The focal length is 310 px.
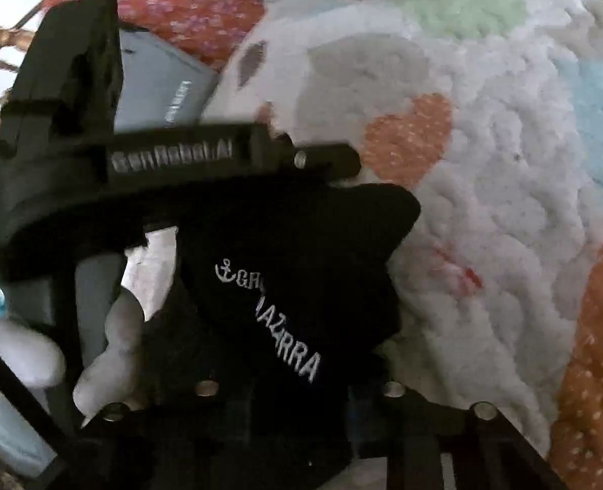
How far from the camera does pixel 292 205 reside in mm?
113

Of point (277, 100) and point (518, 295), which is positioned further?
point (277, 100)

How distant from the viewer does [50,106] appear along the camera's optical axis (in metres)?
0.061

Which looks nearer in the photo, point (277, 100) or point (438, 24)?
point (438, 24)

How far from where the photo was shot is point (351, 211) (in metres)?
0.109

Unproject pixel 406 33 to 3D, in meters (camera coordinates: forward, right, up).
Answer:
(0.133, 0.057, 0.114)

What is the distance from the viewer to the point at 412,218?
0.356 feet

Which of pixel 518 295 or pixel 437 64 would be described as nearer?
pixel 518 295

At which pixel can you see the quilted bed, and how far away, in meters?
[527,204], 0.075 meters

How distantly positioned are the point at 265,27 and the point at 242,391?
1.263 ft

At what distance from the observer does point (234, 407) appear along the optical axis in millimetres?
71

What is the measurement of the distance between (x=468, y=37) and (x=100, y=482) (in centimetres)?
19.2

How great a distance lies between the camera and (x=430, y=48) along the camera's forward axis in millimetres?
119

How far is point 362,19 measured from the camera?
164 mm

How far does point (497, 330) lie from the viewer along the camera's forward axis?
73 millimetres

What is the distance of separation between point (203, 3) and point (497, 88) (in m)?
0.495

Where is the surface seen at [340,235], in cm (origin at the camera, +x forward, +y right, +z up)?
(10.6, 1.3, 0.3)

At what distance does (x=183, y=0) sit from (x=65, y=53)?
45.8 cm
